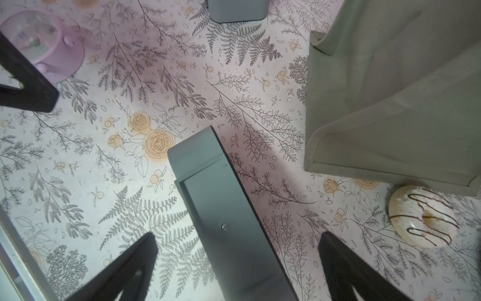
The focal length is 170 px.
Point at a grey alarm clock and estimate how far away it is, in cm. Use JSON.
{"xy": [221, 208], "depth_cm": 12.0}
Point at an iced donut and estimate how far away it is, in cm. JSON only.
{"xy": [424, 216], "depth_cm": 21.7}
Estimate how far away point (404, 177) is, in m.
0.235
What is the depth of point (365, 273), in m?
0.065
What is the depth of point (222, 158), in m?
0.128
